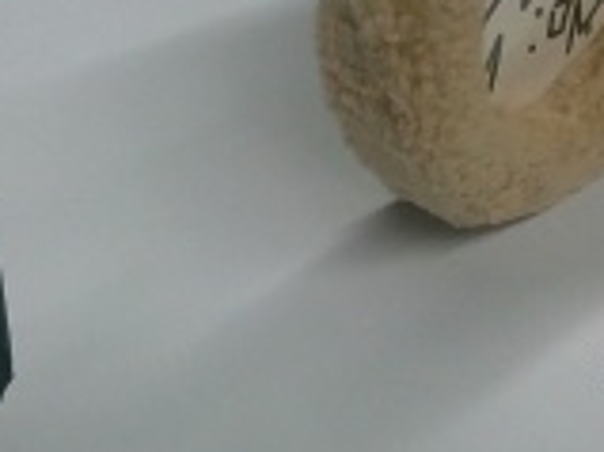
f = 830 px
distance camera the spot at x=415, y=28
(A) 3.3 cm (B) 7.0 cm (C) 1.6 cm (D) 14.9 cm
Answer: D
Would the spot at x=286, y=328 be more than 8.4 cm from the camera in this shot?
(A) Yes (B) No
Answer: A
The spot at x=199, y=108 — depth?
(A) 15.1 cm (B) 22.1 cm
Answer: B
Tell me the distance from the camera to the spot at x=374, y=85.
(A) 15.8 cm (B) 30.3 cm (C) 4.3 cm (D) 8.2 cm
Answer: A
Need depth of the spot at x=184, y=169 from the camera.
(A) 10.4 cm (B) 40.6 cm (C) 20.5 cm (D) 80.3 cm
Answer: C
